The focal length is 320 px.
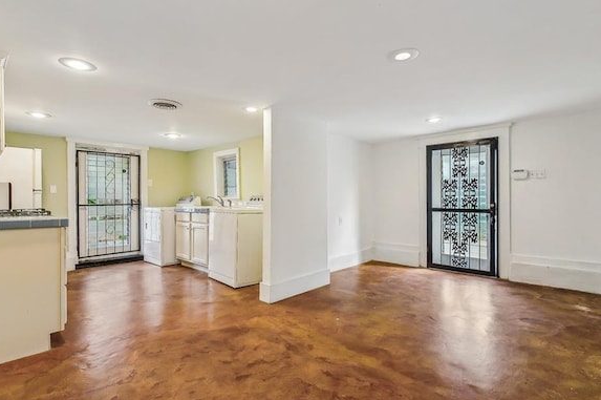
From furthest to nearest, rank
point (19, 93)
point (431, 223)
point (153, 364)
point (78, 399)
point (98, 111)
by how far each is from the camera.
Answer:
point (431, 223), point (98, 111), point (19, 93), point (153, 364), point (78, 399)

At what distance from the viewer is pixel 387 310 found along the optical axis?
10.3 feet

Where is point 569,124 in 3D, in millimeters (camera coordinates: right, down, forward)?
(3246, -909, 3749)

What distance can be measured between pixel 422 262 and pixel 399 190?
1248 millimetres

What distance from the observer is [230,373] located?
2.01 metres

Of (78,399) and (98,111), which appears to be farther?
(98,111)

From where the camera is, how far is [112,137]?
5198 millimetres

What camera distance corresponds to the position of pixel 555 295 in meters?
3.53

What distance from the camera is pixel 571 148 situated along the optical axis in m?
3.74

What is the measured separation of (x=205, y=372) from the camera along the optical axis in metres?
2.03

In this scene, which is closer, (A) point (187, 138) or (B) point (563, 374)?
(B) point (563, 374)

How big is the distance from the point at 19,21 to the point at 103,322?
92.9 inches

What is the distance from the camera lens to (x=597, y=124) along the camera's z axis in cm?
356

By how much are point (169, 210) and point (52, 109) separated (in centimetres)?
217

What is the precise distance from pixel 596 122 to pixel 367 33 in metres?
3.43

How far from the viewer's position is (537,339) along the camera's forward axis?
242 cm

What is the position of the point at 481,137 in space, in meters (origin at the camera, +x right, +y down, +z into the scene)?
(2.56, -0.88, 4.39)

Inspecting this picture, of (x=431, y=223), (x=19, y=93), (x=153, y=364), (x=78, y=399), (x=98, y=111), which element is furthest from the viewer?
(x=431, y=223)

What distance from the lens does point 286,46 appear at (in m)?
2.10

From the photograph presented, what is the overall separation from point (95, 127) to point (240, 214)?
250cm

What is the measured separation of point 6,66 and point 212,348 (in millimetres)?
2607

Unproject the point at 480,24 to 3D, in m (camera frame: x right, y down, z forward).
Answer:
(1.04, -1.00, 1.80)

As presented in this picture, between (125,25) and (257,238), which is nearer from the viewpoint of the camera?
(125,25)
